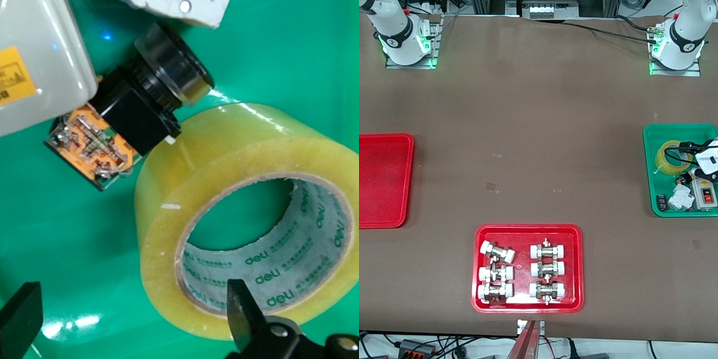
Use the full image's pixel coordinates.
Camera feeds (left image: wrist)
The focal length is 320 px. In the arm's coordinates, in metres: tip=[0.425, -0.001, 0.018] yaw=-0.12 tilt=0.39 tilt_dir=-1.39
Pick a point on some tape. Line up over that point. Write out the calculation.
Tape: at (170, 214)
Where the gripper would land: (133, 255)
Offset right in the image ≈ 0.014 m
Offset up in the image ≈ 0.060 m
Image right, in the arm's axes = (cos(yaw), sin(yaw)) = (cos(-0.12), sin(-0.12)) = (0.993, -0.120)
Image up, in the arm's axes = (-sin(yaw), cos(yaw)) = (0.120, 0.993)
Move = offset right × image right + offset up × image up = 0.014 × (0.993, -0.120) + 0.060 × (0.120, 0.993) = (0.021, 0.058) m
Goal = tip + move = (0.425, -0.001) + (0.021, 0.058) = (0.446, 0.057) m
Length of the move = √(0.021² + 0.058²) = 0.062 m
Lined up before moving (within 0.02 m)? 0.062 ≥ 0.02, so no
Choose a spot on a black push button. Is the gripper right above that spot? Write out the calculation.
Black push button: at (145, 92)
Where the gripper would land: (133, 255)
Offset right in the image ≈ 0.008 m
Offset up in the image ≈ 0.102 m
Image right, in the arm's axes = (cos(yaw), sin(yaw)) = (cos(-0.12), sin(-0.12)) = (0.993, -0.120)
Image up, in the arm's axes = (-sin(yaw), cos(yaw)) = (0.120, 0.993)
Move = offset right × image right + offset up × image up = 0.008 × (0.993, -0.120) + 0.102 × (0.120, 0.993) = (0.020, 0.100) m
Goal = tip + move = (0.425, -0.001) + (0.020, 0.100) = (0.445, 0.099) m
Length of the move = √(0.020² + 0.100²) = 0.102 m
Lined up (within 0.02 m)? 0.102 ≥ 0.02, so no
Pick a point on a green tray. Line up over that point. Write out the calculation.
Green tray: at (316, 60)
Where the gripper would land: (133, 255)
Offset right in the image ≈ 0.093 m
Offset up in the image ≈ 0.108 m
Image right, in the arm's axes = (cos(yaw), sin(yaw)) = (cos(-0.12), sin(-0.12)) = (0.993, -0.120)
Image up, in the arm's axes = (-sin(yaw), cos(yaw)) = (0.120, 0.993)
Move = offset right × image right + offset up × image up = 0.093 × (0.993, -0.120) + 0.108 × (0.120, 0.993) = (0.105, 0.096) m
Goal = tip + move = (0.425, -0.001) + (0.105, 0.096) = (0.530, 0.095) m
Length of the move = √(0.105² + 0.096²) = 0.142 m
Lined up before moving (within 0.02 m)? 0.142 ≥ 0.02, so no
